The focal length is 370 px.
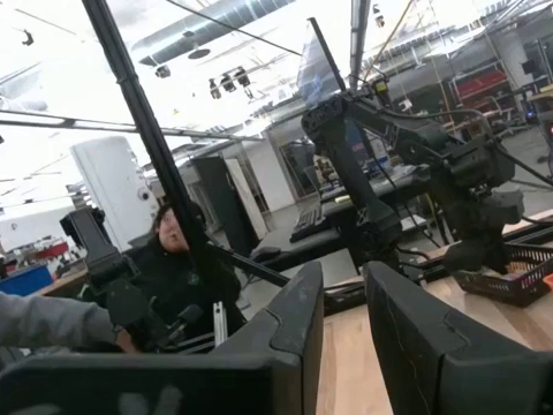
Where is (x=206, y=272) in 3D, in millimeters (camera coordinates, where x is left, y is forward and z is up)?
(145, 806, -138)

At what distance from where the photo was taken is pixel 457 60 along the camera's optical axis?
13.743 feet

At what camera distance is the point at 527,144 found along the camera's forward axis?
13.092ft

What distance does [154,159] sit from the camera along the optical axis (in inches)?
31.05

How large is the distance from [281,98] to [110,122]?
1.949 m

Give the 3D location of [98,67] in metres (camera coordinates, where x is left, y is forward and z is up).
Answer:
(1.751, 3.843, 1.386)

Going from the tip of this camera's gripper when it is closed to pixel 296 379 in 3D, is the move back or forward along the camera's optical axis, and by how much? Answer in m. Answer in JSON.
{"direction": "back", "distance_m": 0.051}

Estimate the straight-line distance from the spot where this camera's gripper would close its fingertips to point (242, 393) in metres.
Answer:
0.074

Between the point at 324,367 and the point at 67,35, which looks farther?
the point at 67,35

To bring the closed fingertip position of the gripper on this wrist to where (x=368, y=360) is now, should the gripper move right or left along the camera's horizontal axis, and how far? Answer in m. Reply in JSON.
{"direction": "right", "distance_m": 0.121}

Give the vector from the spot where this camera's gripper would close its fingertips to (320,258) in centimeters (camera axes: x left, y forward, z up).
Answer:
(-12.8, 111.5, -14.9)

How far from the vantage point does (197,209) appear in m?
0.816

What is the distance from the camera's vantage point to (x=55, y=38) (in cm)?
359.8

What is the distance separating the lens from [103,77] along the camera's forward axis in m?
3.865

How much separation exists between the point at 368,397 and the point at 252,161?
4.326 metres

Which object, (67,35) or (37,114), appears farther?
(67,35)

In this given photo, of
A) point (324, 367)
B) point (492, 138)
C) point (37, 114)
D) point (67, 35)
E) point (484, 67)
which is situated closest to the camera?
point (492, 138)

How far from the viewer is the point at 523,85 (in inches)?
157.10

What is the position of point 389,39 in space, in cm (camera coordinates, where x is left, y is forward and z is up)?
(-134.4, 431.9, 198.1)

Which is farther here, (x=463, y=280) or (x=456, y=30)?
(x=456, y=30)

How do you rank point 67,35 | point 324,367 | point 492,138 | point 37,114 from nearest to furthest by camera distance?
point 492,138, point 324,367, point 37,114, point 67,35

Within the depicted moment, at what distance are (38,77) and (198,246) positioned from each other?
3908 mm

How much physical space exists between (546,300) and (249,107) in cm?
445.5

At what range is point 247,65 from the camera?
4.605 meters

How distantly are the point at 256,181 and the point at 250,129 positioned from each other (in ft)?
2.132

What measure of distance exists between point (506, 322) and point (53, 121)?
13.201ft

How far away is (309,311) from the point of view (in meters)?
0.074
